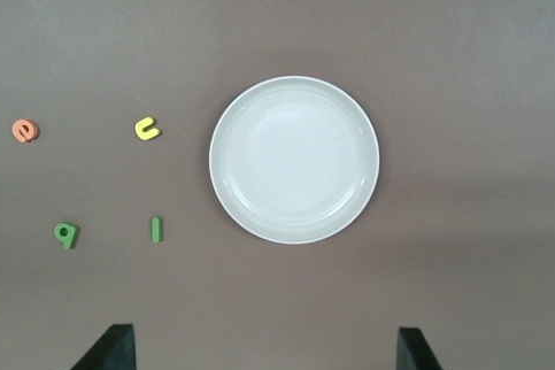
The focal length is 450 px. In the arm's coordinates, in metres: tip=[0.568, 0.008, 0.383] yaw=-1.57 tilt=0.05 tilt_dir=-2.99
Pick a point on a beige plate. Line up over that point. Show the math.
Beige plate: pixel (295, 159)
Spot straight below the gripper: (284, 172)
Offset right in the image ≈ 0.013 m
Offset up in the image ≈ 0.016 m
Image right, in the arm's axes = (cos(yaw), sin(yaw)) = (cos(-1.57), sin(-1.57)) = (0.001, -1.000)
Image up, in the arm's axes = (-sin(yaw), cos(yaw)) = (1.000, 0.001)
Move = offset right × image right + offset up × image up = 0.013 × (0.001, -1.000) + 0.016 × (1.000, 0.001) = (0.016, -0.013) m
Goal = tip + move = (0.568, 0.008) + (0.016, -0.013) = (0.584, -0.005) m
Distance to move = √(0.016² + (-0.013)²) = 0.021 m
Lined up before the move (within 0.02 m)? 0.021 ≥ 0.02, so no
